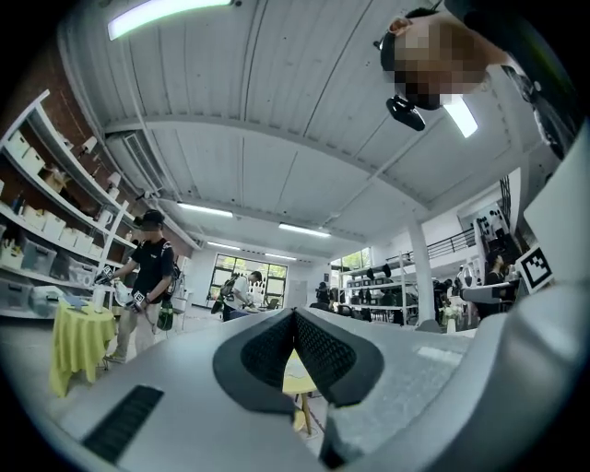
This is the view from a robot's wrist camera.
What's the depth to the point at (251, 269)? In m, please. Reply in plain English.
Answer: In this image, the depth of the point at (251, 269) is roughly 5.94 m.
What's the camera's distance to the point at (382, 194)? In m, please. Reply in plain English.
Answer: Along the camera's viewing axis, the point at (382, 194) is 2.27 m out.
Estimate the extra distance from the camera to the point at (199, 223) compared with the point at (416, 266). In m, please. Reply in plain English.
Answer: The range offset of the point at (199, 223) beyond the point at (416, 266) is 1.83 m.
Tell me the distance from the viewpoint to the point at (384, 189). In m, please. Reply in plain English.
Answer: Seen from the camera, the point at (384, 189) lies at a depth of 2.01 m.
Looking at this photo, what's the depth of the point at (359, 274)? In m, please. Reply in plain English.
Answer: The point at (359, 274) sits 3.61 m from the camera.
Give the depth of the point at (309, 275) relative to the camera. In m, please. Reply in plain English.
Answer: The range from the camera to the point at (309, 275) is 6.65 m.
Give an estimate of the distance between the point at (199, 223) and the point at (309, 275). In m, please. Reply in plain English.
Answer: The direct distance between the point at (199, 223) and the point at (309, 275) works out to 5.21 m.
